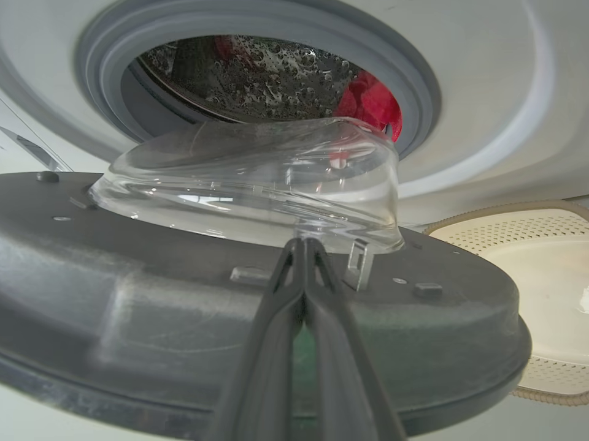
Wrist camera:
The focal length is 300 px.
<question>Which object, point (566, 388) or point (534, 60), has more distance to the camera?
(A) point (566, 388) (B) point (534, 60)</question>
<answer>A</answer>
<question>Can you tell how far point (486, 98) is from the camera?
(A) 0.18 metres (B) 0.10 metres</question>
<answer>A</answer>
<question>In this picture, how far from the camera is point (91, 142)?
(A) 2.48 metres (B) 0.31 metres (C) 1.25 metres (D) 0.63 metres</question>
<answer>B</answer>
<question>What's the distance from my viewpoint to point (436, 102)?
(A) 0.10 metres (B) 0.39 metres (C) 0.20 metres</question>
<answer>C</answer>
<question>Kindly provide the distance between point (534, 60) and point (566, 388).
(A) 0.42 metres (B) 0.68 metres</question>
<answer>A</answer>
